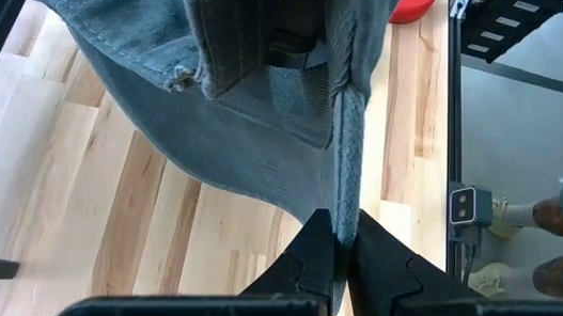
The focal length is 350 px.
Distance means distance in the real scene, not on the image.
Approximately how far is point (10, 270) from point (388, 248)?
1.364 ft

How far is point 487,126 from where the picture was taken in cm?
156.5

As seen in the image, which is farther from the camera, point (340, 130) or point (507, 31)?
point (507, 31)

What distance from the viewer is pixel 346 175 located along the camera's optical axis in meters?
0.083

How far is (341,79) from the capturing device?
3.31 inches

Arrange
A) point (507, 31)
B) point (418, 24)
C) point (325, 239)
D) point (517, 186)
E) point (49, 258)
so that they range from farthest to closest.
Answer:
point (517, 186)
point (507, 31)
point (418, 24)
point (49, 258)
point (325, 239)

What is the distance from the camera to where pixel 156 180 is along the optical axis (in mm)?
404

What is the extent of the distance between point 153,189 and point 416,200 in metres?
0.328

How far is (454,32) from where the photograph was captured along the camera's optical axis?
1.757 feet

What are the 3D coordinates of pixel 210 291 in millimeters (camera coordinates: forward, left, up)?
(378, 77, -147)

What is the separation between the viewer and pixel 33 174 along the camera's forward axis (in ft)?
1.268

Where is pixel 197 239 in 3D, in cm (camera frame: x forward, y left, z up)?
(39.2, 9.4, -9.2)

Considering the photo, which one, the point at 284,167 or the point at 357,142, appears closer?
the point at 357,142

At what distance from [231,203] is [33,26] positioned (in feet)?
1.041

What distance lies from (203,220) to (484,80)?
1.714m

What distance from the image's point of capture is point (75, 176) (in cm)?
39.2

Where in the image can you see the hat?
(271, 94)

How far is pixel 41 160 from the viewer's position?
1.285ft
